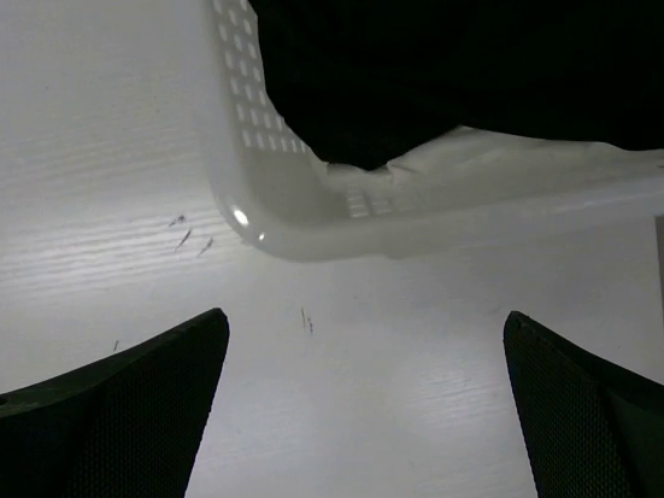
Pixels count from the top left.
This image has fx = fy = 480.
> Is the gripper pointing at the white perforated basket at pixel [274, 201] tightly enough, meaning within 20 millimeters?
nope
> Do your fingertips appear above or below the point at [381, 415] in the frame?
In the frame, the fingertips are above the point at [381, 415].
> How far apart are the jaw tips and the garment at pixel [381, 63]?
That's about 113 millimeters.
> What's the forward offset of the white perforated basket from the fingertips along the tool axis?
About 58 millimeters along the axis.
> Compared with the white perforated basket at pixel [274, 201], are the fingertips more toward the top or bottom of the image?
The fingertips are nearer the bottom of the image than the white perforated basket at pixel [274, 201].
